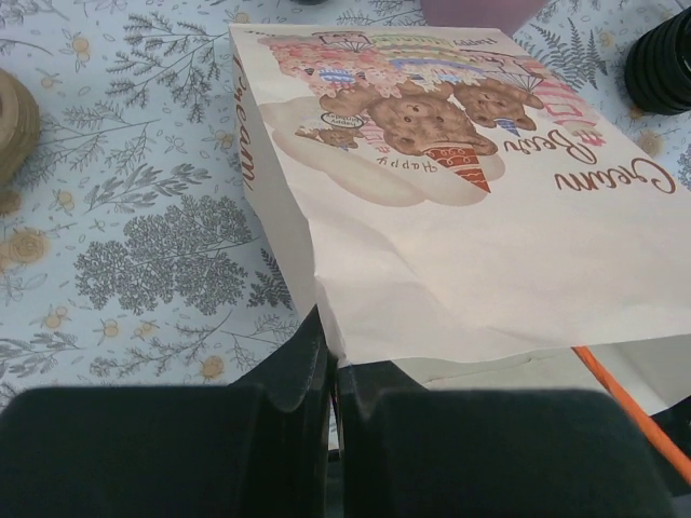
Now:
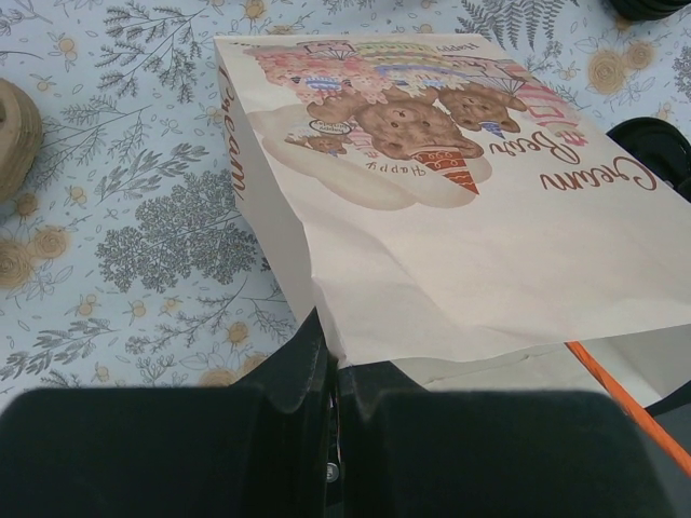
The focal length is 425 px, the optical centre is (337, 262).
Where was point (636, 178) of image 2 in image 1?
moved
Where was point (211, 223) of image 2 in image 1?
[202, 250]
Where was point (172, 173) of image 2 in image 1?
[169, 192]
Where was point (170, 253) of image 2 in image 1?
[154, 274]
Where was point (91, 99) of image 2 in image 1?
[96, 104]
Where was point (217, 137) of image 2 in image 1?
[222, 162]
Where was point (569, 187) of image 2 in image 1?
moved
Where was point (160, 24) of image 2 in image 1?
[182, 39]
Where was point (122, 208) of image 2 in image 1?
[111, 221]
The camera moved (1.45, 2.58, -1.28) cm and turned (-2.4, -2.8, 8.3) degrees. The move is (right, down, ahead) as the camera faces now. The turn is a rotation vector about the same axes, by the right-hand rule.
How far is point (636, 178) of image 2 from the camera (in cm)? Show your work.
Same point in image 1: it moved, so can't triangulate
Depth by eye: about 19.1 cm
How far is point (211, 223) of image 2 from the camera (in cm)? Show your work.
Same point in image 1: (202, 250)
Lens distortion: small
Corrected for the turn = (202, 250) rotated by (2.4, 2.8, -8.3) degrees = (223, 250)
Disparity in y = 250 - 223 = 27 px
Pixels from centre = 250 - 262 = -12 px
Depth = (focal length * move down - pixels from centre * move ahead) / disparity = (425 * 2.58 - (-12) * (-1.28)) / 27 = (1096.5 - 15.36) / 27 = 1081.14 / 27 = 40.0 cm
